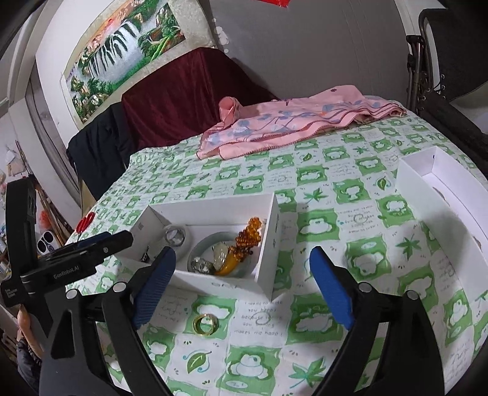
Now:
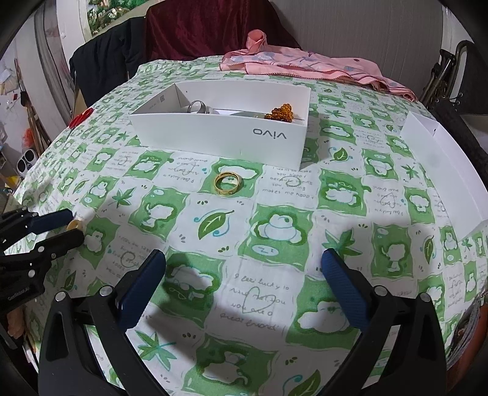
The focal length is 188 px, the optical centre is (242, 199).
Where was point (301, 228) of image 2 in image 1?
[268, 365]
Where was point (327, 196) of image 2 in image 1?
[297, 328]
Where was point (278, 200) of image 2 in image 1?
[248, 341]
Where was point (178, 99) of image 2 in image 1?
[158, 219]
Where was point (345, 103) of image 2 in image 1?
[327, 169]
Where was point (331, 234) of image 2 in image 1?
[299, 366]
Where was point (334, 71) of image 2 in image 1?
[311, 123]
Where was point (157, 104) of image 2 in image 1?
[137, 233]
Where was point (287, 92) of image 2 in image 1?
[251, 203]
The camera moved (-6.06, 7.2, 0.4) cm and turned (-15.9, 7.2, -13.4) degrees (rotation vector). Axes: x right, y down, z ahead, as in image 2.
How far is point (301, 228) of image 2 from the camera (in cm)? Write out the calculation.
Match in image 1: (268, 365)
Lens distortion: too large to triangulate
Estimated depth ~ 12.3 cm
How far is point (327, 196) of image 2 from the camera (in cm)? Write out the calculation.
Match in image 1: (297, 328)
Lens distortion: too large to triangulate
Estimated depth ~ 13.7 cm
